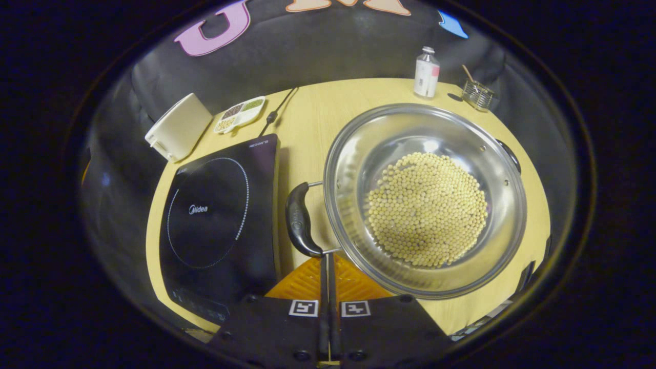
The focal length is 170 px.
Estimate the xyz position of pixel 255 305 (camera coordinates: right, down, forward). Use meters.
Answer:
(-0.037, 0.068, 0.057)

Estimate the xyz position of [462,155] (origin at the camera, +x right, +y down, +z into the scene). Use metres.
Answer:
(0.221, -0.062, 0.201)

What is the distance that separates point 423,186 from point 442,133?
105 mm

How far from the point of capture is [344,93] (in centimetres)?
37.6

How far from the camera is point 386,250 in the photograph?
18.0 cm

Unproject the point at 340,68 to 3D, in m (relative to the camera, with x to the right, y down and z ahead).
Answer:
(0.037, -0.422, 0.379)

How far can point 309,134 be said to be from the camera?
30.8 cm

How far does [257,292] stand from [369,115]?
0.278 metres

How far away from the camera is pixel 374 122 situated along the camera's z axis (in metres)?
0.195

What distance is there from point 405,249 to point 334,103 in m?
0.374

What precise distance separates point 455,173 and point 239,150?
1.166ft

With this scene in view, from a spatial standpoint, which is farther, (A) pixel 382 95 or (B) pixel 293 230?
(A) pixel 382 95

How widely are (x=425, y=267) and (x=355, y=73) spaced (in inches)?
22.99

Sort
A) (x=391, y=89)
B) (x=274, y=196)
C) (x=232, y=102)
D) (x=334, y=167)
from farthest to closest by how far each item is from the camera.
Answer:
(x=232, y=102), (x=391, y=89), (x=274, y=196), (x=334, y=167)

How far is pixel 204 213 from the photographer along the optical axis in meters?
0.186

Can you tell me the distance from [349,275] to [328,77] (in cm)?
56.5

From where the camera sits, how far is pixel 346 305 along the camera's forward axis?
0.208ft

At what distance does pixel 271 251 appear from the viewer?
0.513 ft

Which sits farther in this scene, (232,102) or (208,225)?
(232,102)

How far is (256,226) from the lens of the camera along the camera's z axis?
0.172 meters

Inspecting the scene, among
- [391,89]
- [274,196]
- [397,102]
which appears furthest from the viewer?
[391,89]

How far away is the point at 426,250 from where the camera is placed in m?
0.168

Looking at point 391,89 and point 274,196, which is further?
point 391,89
